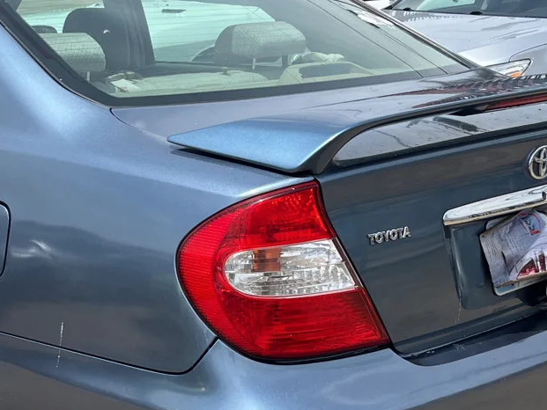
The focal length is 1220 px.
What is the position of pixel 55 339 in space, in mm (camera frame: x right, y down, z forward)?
(-473, 290, 2609)

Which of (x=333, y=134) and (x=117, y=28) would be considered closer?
(x=333, y=134)

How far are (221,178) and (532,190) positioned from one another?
79 centimetres

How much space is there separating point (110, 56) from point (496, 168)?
1026 mm

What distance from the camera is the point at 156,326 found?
2455 millimetres

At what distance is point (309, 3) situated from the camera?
3783mm

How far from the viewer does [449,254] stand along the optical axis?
2.69m

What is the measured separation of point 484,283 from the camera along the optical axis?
2780mm

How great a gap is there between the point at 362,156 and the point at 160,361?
1.90 ft

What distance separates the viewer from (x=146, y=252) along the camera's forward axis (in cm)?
248

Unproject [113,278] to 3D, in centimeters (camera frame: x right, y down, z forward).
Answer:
(-33, 15, 251)

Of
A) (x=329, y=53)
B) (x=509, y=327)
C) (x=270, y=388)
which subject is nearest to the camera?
(x=270, y=388)

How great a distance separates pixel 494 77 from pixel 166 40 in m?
0.90

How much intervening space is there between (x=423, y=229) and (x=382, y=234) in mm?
123

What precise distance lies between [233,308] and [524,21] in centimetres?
651

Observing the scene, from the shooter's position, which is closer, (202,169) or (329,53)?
(202,169)

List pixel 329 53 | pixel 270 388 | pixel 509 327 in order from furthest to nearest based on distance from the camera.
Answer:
1. pixel 329 53
2. pixel 509 327
3. pixel 270 388

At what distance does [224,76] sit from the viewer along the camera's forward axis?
3.20 metres

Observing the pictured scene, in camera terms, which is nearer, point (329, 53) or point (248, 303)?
point (248, 303)

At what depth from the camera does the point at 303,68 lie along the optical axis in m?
3.35

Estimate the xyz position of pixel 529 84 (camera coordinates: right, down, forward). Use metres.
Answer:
(0.62, -0.29, 3.09)

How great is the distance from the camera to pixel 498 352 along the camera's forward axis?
2735 mm

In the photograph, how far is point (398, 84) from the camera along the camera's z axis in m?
3.29
